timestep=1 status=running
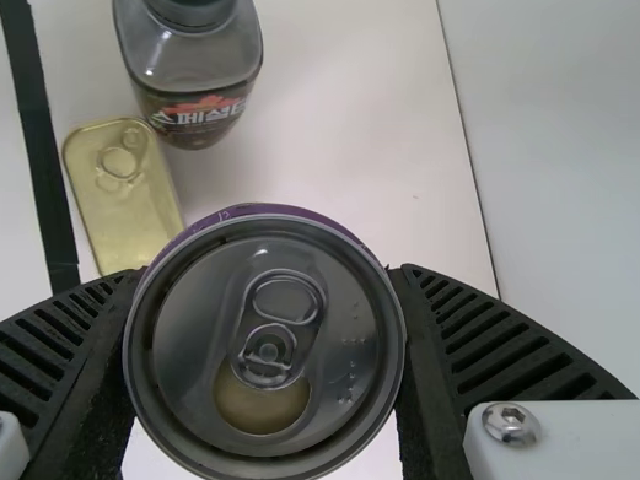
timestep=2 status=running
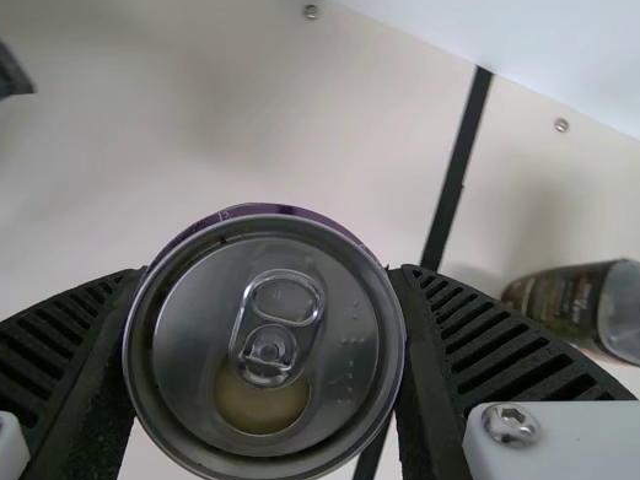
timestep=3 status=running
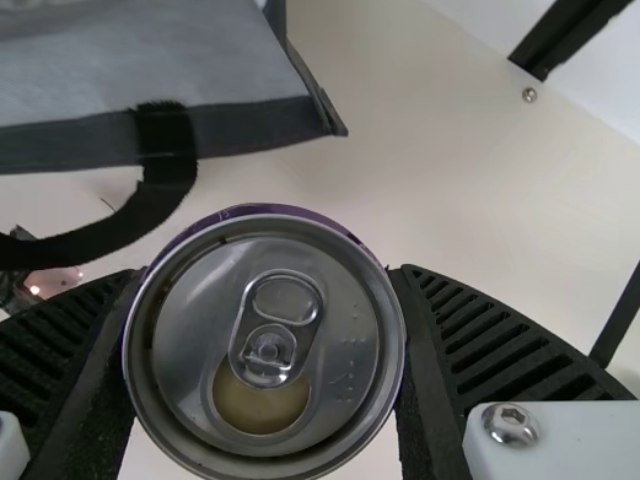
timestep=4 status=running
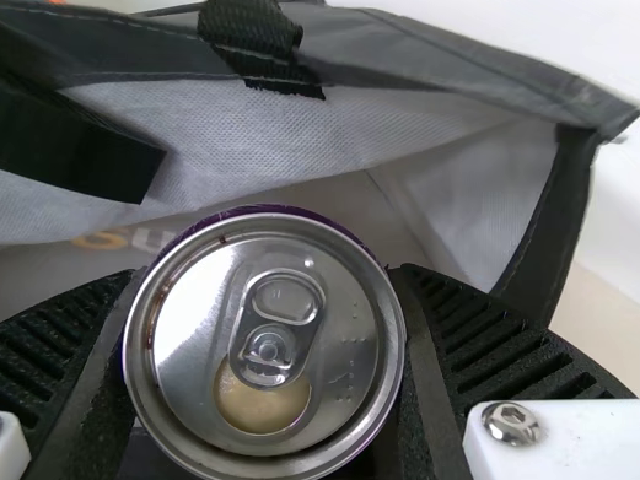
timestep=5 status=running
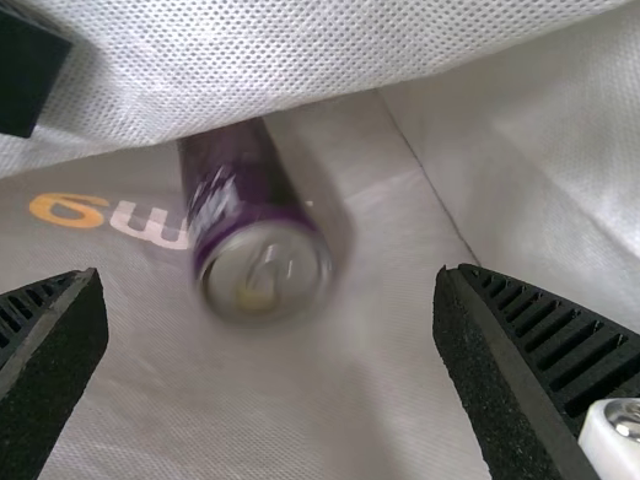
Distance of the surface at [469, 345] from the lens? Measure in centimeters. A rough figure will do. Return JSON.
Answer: {"answer_cm": 10}
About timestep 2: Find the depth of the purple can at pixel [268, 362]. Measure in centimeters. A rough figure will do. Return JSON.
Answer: {"answer_cm": 9}
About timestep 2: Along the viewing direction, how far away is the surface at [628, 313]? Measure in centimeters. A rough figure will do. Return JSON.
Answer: {"answer_cm": 30}
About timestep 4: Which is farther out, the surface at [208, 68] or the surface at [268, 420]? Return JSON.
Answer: {"answer": "surface at [208, 68]"}
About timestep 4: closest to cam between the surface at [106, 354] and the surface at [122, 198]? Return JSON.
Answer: {"answer": "surface at [106, 354]"}
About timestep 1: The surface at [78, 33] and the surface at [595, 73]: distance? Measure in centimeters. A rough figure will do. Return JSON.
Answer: {"answer_cm": 33}
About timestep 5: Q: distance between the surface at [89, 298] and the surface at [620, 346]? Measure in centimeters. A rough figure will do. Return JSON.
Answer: {"answer_cm": 10}
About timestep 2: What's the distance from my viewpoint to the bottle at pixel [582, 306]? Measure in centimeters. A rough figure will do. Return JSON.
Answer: {"answer_cm": 33}
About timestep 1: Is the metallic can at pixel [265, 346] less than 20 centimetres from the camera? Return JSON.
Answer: {"answer": true}
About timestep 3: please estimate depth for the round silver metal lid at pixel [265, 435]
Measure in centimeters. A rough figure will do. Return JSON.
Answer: {"answer_cm": 9}
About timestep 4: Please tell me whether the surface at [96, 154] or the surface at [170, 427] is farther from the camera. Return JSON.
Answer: {"answer": "surface at [96, 154]"}
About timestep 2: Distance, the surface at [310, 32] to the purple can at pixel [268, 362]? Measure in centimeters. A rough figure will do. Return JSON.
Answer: {"answer_cm": 39}
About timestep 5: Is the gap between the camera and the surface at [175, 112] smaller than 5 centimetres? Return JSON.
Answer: {"answer": false}
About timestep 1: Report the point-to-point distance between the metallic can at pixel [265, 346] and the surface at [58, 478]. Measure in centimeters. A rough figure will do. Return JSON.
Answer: {"answer_cm": 4}
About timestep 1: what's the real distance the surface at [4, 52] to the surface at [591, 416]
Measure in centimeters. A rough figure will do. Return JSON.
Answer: {"answer_cm": 38}
